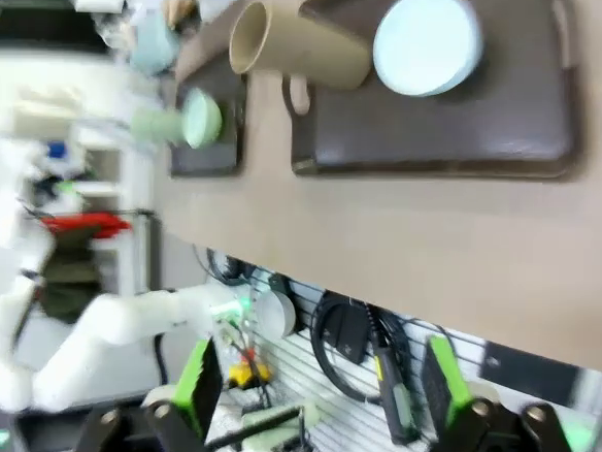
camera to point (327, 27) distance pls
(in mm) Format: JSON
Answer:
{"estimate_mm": 396}
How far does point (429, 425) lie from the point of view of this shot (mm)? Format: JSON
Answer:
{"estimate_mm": 547}
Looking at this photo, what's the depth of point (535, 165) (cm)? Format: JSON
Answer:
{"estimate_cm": 29.4}
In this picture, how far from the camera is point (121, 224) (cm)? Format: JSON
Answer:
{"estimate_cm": 379.1}
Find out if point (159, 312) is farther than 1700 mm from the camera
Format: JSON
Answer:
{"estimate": false}
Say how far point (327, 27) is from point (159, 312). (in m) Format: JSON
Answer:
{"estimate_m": 0.754}
